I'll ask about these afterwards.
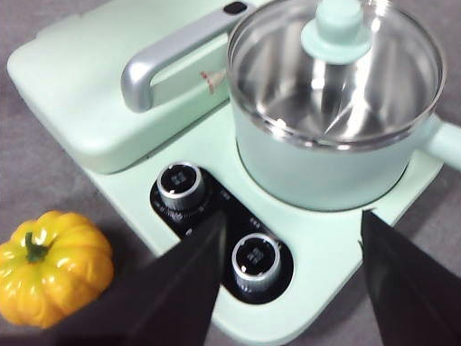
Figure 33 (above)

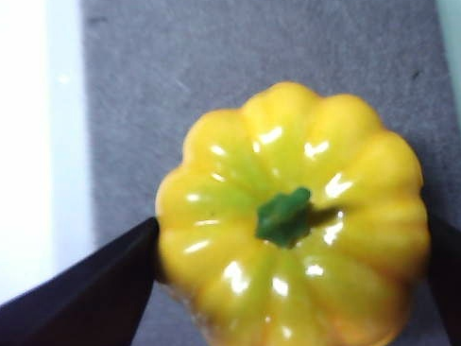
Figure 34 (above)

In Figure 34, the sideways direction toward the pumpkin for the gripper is right.
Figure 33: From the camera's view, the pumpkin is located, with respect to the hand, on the left.
